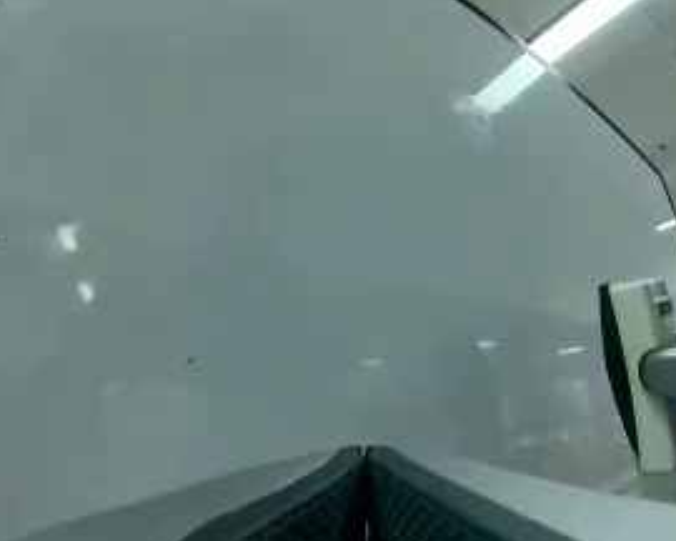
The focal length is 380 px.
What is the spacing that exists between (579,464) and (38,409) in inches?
14.17

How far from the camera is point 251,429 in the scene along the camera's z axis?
6.25 inches

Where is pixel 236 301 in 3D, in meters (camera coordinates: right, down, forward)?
(-0.048, 0.015, 0.176)

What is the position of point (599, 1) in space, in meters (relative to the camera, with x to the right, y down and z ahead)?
(1.288, -1.347, 1.398)

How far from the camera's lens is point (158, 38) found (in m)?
0.20

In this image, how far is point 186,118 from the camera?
7.61 inches

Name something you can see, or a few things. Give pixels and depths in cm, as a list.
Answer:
- whiteboard (221,186): 19.1 cm

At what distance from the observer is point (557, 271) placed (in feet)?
1.07

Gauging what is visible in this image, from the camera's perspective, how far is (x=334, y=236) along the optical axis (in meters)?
0.21

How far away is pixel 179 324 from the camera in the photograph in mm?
160

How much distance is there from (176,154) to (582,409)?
361mm

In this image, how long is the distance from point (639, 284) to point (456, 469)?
166 millimetres

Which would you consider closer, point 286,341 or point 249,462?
point 249,462

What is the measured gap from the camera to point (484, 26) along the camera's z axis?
466 mm

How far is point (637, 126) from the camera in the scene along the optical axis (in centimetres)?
329.4

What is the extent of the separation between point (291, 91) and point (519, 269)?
22.5 cm

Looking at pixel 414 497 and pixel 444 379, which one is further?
pixel 444 379

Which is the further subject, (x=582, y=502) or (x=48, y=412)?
(x=48, y=412)
